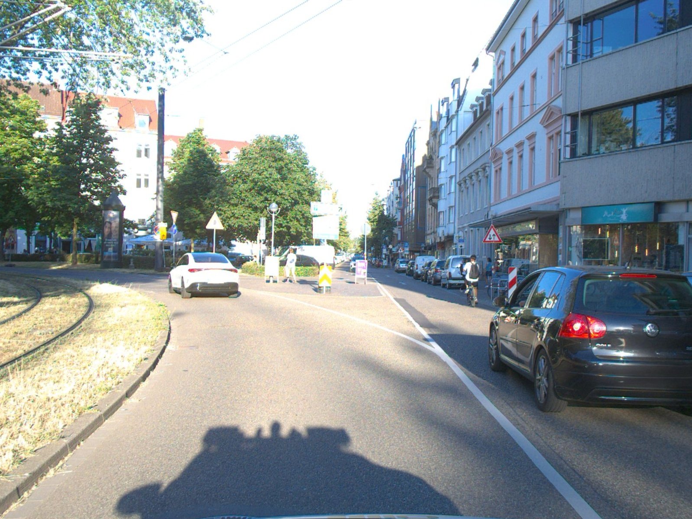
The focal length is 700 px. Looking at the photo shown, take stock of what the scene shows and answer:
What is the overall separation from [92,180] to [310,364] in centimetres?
4772

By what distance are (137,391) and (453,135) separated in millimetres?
60682

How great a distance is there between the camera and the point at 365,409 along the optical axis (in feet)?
23.2

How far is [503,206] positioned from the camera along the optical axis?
4485 cm

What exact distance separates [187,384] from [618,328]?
4.97 m

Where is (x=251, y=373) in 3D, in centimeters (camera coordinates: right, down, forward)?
(-122, 141, 911)

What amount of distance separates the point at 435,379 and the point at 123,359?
422cm

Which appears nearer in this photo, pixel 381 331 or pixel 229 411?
pixel 229 411

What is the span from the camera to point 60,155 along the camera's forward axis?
51.6 metres

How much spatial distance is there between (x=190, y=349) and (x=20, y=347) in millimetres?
2606

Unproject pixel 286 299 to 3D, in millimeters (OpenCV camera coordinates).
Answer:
(-2022, 1297, 23548)

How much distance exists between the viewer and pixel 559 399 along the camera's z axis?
266 inches

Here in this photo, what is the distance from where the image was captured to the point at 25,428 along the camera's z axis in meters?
5.82

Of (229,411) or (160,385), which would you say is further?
(160,385)

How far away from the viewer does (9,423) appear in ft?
19.8

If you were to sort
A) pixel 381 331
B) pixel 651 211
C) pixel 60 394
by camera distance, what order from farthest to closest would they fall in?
pixel 651 211
pixel 381 331
pixel 60 394

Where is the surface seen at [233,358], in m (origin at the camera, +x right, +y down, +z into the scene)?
(-1.70, 1.42, 10.54)

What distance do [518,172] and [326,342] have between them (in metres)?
30.9

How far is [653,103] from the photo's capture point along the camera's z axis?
29345mm

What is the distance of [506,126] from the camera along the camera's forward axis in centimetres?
4435

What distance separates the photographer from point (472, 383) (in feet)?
28.6

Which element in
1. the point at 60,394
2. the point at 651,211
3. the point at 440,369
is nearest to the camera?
the point at 60,394

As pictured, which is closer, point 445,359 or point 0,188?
point 445,359
